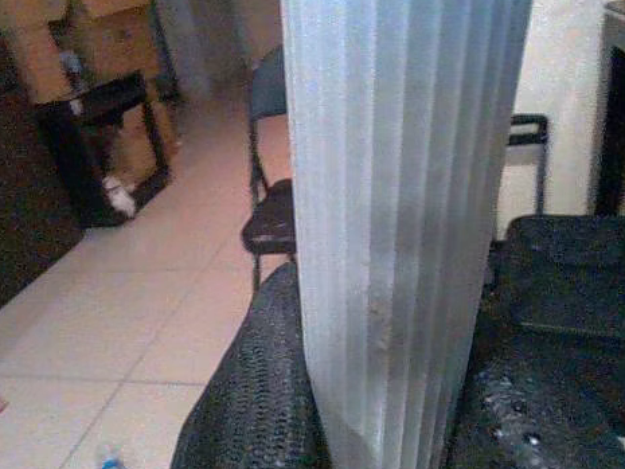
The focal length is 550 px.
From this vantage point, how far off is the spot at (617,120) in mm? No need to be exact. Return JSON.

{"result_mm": 1219}

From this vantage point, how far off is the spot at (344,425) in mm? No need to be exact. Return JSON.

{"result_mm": 69}

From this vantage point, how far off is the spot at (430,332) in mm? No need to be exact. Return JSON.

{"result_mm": 61}

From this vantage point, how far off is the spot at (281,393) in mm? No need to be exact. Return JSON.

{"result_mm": 70}

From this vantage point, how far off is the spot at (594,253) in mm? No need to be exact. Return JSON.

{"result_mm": 1090}

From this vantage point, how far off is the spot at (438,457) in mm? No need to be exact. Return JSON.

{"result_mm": 73}

